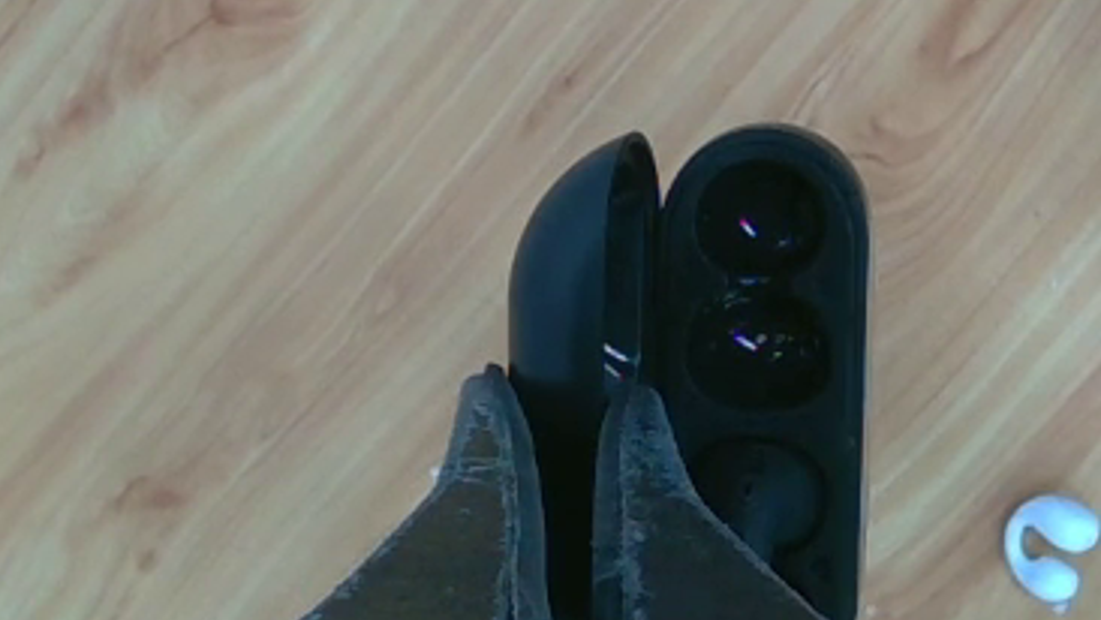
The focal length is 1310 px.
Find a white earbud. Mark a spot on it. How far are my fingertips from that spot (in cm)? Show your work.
Where the fingertips would meet: at (576, 409), depth ≈ 14.9 cm
White earbud: at (1057, 516), depth ≈ 35.2 cm
Ahead = object depth − fingertip depth = 35.2 − 14.9 = 20.3 cm
Right of the fingertips ≈ 12.8 cm
Down from the fingertips ≈ 5.3 cm
Distance = √(ahead² + right² + down²) = √(20.3² + 12.8² + 5.3²) = 24.6 cm
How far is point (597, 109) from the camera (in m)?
0.40
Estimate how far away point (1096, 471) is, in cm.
35.7
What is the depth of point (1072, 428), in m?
0.36
